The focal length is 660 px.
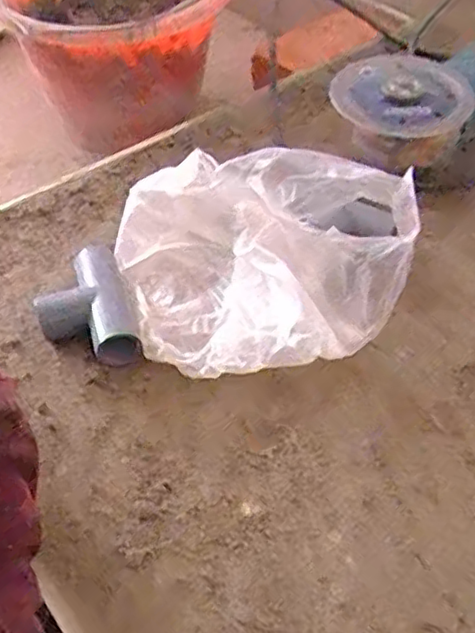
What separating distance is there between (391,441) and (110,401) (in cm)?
16.4

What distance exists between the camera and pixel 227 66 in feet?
2.731

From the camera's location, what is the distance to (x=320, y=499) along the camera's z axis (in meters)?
0.349

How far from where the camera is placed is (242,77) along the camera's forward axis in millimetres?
811

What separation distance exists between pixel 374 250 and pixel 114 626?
243 millimetres

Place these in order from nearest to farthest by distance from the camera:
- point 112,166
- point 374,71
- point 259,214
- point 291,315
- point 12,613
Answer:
point 12,613, point 291,315, point 259,214, point 374,71, point 112,166

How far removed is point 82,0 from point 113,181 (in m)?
0.302

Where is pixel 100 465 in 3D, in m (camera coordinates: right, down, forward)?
(-0.077, 0.083, 0.366)

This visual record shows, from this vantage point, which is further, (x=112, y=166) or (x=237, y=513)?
(x=112, y=166)

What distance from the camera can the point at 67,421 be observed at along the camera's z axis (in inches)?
15.08

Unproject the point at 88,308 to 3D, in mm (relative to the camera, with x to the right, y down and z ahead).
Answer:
(-95, -5, 418)

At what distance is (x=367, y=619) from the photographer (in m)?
0.311

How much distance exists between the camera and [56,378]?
39.9 cm

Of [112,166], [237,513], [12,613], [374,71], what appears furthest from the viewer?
[112,166]

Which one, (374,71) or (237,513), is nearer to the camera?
(237,513)

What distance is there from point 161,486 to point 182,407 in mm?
49

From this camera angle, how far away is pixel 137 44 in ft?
1.958

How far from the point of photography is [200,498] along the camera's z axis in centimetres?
35.1

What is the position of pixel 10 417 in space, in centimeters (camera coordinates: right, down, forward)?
(-10.9, 4.9, 31.4)

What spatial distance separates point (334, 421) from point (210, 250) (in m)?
0.144

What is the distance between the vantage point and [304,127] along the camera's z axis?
25.03 inches

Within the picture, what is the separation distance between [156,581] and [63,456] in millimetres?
90
